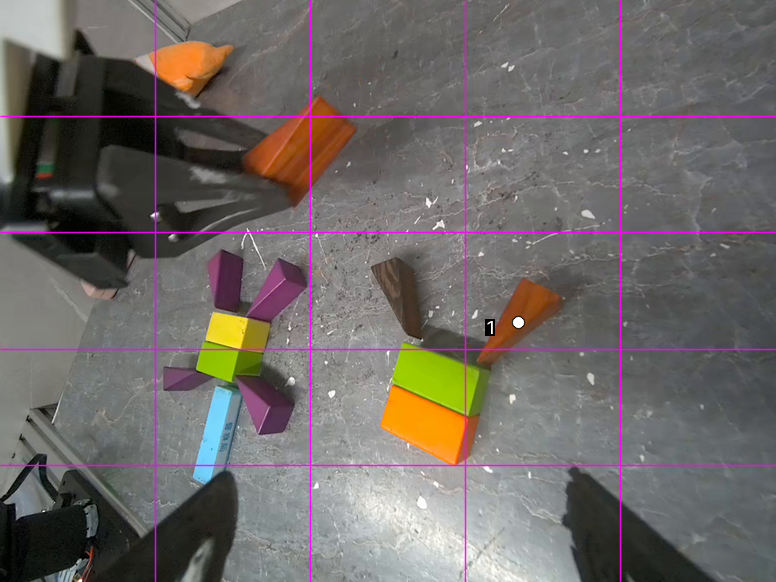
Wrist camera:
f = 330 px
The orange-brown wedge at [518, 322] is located 13.8 centimetres from the end effector's fingertips.
